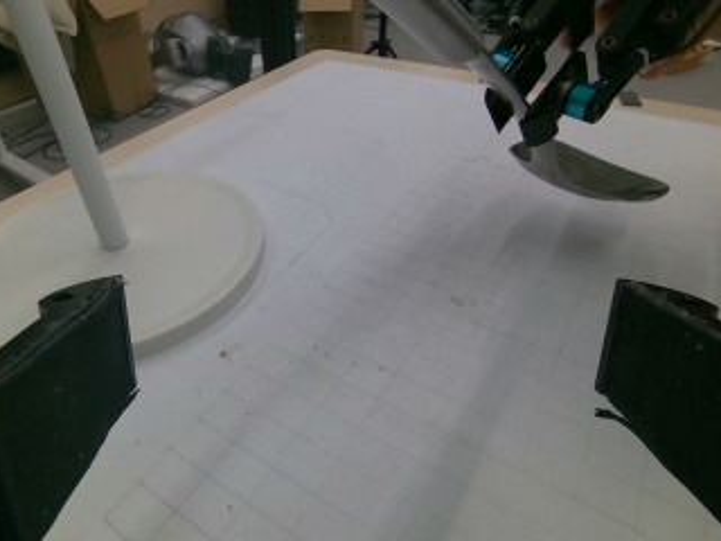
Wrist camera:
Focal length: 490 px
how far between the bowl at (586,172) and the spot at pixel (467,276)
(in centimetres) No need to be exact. approx. 10 cm
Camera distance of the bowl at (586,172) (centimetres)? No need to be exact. approx. 32 cm
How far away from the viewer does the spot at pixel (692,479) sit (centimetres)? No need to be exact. approx. 8 cm
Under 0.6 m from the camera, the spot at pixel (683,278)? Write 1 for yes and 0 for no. 1
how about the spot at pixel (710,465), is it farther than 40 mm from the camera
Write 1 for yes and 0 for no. 1
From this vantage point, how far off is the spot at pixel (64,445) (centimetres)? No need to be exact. approx. 6 cm
